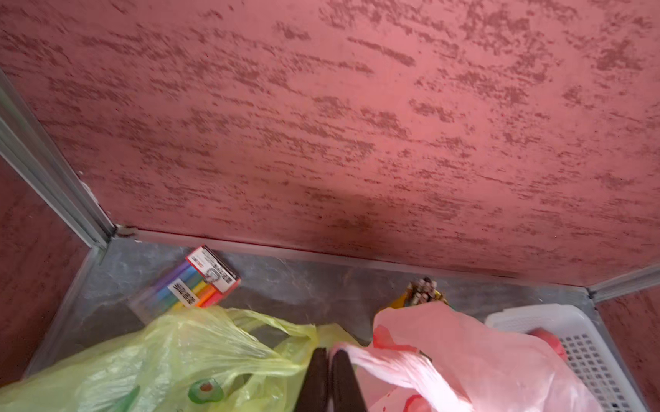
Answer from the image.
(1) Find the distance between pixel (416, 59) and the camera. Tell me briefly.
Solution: By my estimate, pixel (416, 59) is 23.7cm from the camera.
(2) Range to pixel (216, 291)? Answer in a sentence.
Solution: Relative to the camera, pixel (216, 291) sits at a depth of 42.7cm.
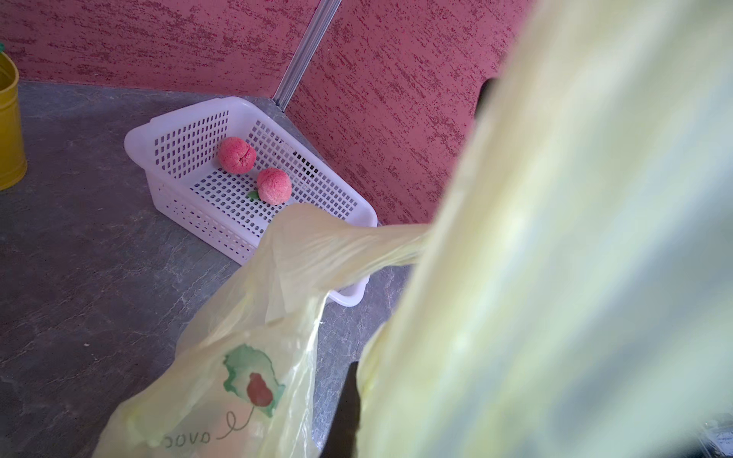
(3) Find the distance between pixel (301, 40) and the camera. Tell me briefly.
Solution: By my estimate, pixel (301, 40) is 72.8cm from the camera.
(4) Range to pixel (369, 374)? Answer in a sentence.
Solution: Relative to the camera, pixel (369, 374) sits at a depth of 8.4cm.
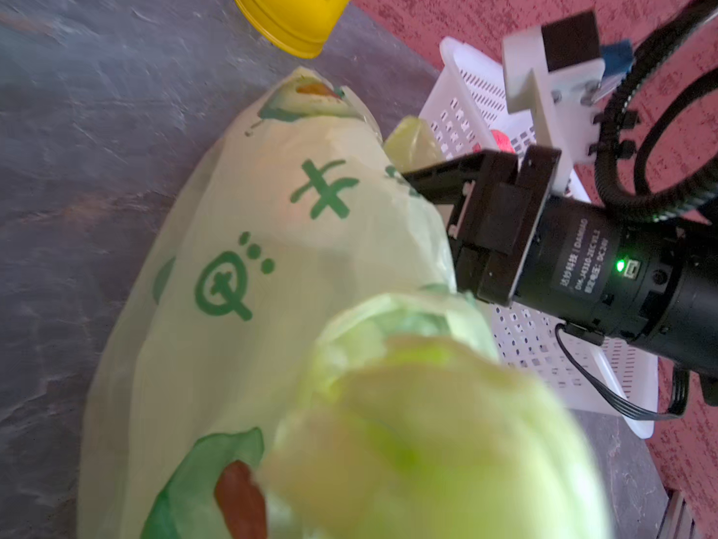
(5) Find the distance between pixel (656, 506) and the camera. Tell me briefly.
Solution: By my estimate, pixel (656, 506) is 44.0cm from the camera.
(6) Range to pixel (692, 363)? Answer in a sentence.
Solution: Relative to the camera, pixel (692, 363) sits at a depth of 11.8cm.
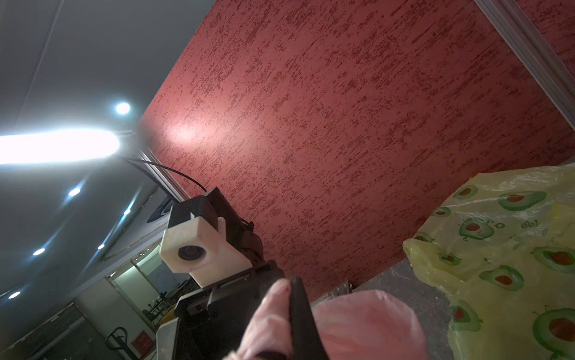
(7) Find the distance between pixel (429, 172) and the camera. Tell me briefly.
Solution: By my estimate, pixel (429, 172) is 59.0cm from the camera.
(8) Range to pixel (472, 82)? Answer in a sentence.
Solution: Relative to the camera, pixel (472, 82) sits at a depth of 52.2cm.
